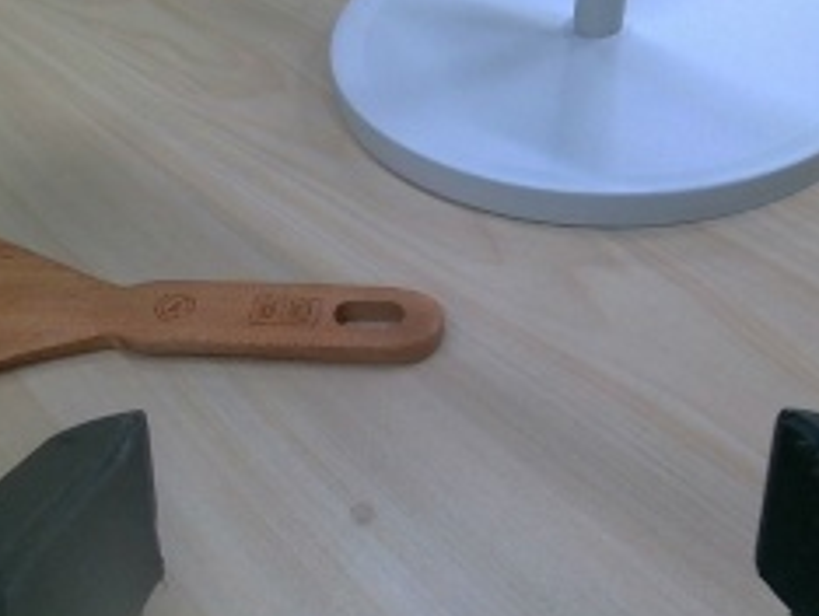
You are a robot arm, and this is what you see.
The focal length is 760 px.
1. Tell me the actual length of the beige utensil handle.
~9.4 centimetres
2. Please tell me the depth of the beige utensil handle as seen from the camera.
~21.4 centimetres
